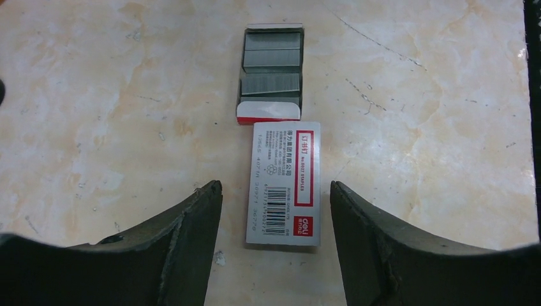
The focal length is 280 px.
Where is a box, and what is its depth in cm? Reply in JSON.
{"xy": [284, 199], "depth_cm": 14.8}
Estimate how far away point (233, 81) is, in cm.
18.5
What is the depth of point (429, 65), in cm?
17.6
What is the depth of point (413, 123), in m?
0.17
